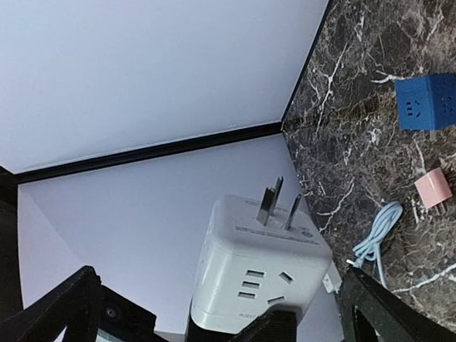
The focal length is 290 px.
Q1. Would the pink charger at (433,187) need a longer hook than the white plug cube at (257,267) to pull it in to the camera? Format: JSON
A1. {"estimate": "yes"}

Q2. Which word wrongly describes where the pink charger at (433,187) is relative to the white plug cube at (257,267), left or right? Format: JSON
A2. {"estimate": "left"}

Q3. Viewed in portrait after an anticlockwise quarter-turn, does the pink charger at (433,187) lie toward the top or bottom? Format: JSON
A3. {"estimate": "top"}

